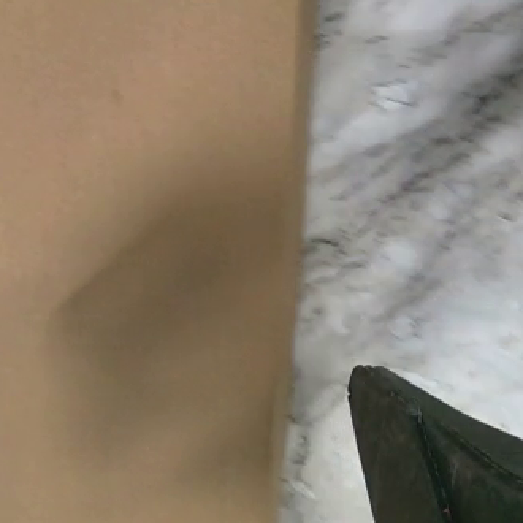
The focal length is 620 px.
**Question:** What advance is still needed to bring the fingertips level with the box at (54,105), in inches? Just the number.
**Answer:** 2.1

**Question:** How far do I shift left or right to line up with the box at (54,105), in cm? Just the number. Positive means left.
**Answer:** 2.8

